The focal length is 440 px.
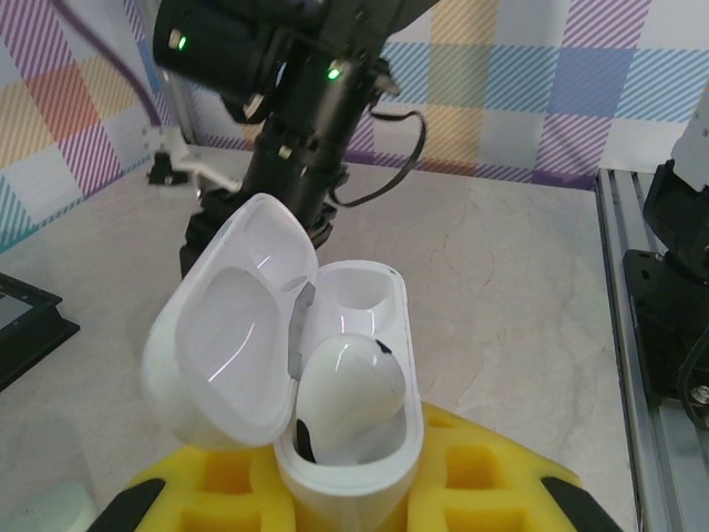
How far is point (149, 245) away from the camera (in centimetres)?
54.6

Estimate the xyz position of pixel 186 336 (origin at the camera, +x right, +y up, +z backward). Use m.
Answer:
(-0.019, -0.008, -0.052)

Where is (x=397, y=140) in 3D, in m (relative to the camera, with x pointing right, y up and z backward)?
(0.083, 0.215, -0.736)

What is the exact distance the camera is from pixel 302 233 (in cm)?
9.8

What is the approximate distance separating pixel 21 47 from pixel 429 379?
65.9 centimetres

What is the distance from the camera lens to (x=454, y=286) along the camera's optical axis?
457mm

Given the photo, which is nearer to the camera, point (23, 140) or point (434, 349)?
point (434, 349)

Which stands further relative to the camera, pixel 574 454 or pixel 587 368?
pixel 587 368

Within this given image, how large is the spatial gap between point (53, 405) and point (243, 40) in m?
0.335

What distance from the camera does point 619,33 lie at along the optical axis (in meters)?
0.543

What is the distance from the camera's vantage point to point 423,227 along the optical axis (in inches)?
21.48

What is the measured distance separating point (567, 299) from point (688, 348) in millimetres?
104

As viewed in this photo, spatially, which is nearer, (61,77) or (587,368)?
(587,368)

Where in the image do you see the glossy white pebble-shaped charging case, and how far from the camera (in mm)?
(352,305), 95 mm

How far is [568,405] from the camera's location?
0.341 metres

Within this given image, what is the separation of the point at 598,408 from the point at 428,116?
0.504 meters

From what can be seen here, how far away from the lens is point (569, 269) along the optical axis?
469mm

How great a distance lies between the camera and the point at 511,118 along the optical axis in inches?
25.50
